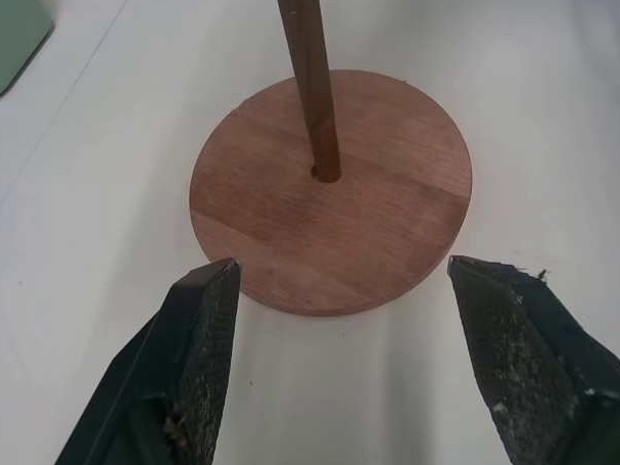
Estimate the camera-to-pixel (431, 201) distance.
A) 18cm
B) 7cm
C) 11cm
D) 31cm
A)
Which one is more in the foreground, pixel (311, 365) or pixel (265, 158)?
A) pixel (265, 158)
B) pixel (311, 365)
B)
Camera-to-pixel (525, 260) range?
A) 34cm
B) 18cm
B)
